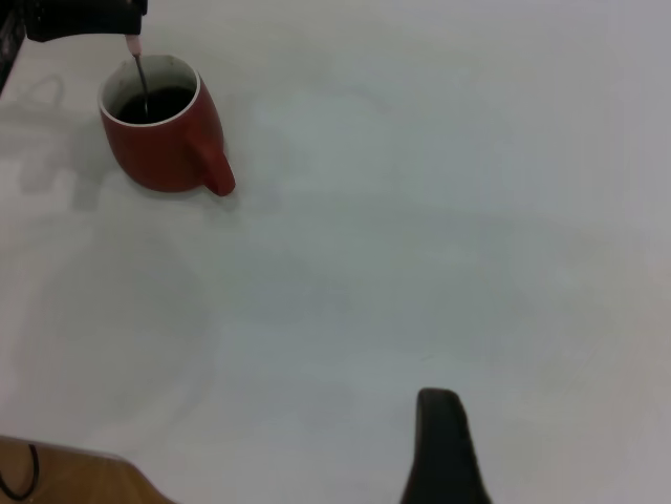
- Could you check if the cup at (168, 138) is closer to the camera than 30 cm?
- No.
- whether the surface at (540, 125) is farther from the viewer than the surface at (110, 305)
- Yes.
- Could you estimate how far the surface at (467, 284) is from the camera?
- ~52.9 cm.
- Please tell me the depth of the surface at (375, 66) as seen from the camera.
- ~65.1 cm.
- Which is the more distant of the surface at (442, 175) and the surface at (592, 400)?
- The surface at (442, 175).
- Camera-to-surface at (132, 318) range?
- ~51.0 cm.
